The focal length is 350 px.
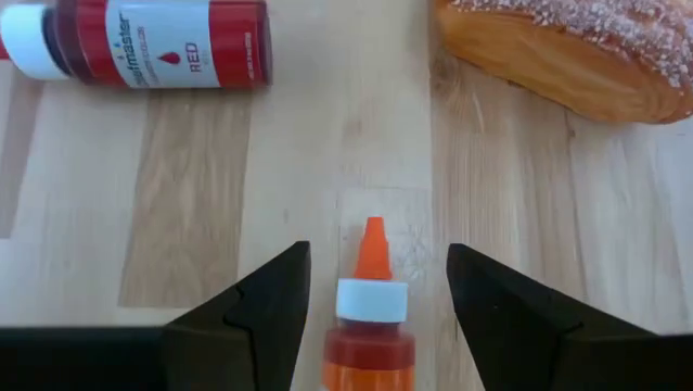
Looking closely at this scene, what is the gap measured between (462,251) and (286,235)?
82 millimetres

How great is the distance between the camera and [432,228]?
16.4 centimetres

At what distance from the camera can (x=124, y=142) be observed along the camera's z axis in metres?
0.15

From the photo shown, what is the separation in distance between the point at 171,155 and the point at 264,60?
5.9 cm

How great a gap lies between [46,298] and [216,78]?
0.361ft

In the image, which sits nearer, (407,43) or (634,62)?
(634,62)

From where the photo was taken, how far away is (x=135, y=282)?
143mm

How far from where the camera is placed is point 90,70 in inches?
5.37

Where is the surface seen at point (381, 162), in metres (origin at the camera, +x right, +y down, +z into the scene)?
(0.017, -0.016, 0.168)

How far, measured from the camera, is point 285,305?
7.7 centimetres

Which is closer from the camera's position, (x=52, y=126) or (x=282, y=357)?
(x=282, y=357)

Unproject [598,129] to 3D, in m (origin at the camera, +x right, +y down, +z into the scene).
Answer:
(0.136, -0.035, 0.188)

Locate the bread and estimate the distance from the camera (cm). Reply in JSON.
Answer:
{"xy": [564, 54], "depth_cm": 15.0}

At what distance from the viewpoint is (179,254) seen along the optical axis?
148 millimetres

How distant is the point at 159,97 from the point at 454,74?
5.70 inches

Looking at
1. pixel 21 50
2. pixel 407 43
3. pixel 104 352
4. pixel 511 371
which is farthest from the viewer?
pixel 407 43

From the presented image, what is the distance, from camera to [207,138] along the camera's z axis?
0.523 ft

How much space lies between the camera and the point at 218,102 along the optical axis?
16.3 cm
